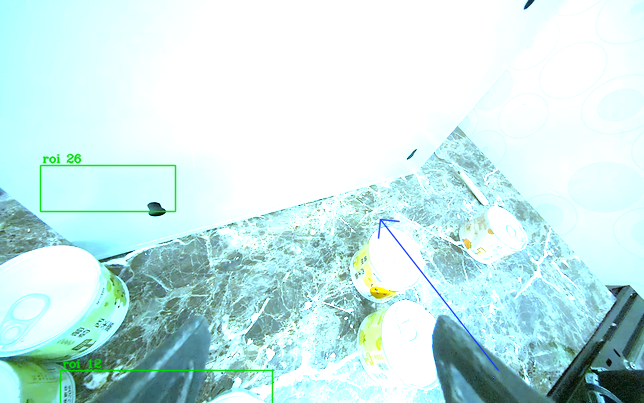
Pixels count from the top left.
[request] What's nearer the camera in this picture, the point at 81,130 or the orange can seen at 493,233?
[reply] point at 81,130
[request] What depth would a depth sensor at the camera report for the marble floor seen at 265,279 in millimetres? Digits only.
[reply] 283
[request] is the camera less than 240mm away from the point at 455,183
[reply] No.
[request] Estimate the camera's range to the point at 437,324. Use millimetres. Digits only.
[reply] 93
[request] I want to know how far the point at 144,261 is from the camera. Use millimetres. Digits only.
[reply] 257
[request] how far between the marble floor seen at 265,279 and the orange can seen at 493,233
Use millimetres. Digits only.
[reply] 359
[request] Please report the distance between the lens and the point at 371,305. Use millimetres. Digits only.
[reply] 304
